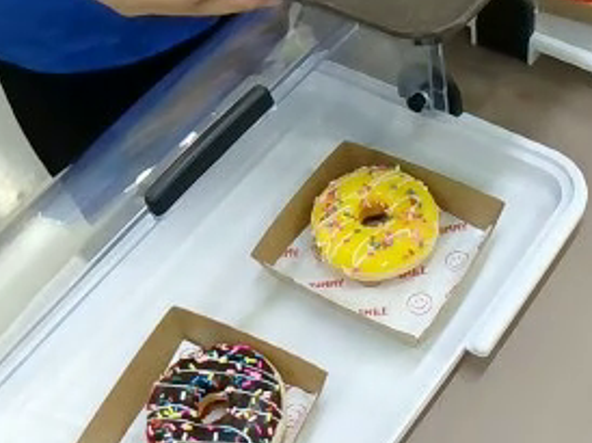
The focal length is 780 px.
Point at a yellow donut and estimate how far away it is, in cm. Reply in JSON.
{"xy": [377, 219], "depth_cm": 57.5}
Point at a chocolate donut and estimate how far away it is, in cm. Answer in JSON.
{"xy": [232, 377], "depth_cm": 50.1}
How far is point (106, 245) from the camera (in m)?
0.393
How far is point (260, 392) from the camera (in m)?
0.492
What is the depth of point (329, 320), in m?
0.551
